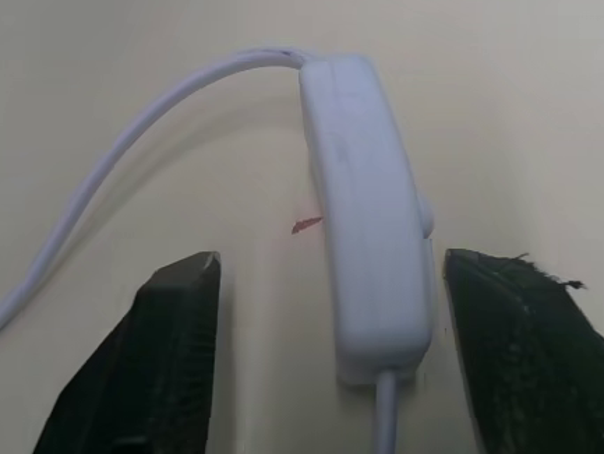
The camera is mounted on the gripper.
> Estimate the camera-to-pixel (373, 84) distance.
0.108 metres or so.
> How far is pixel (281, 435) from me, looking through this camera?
0.104 metres.
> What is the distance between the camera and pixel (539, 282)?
Pixel (539, 282) sits about 0.084 metres away.
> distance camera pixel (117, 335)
0.079 metres, roughly.
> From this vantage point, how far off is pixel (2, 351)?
Its depth is about 0.128 metres.
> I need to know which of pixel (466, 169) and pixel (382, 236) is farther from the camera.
Pixel (466, 169) is the farther one.
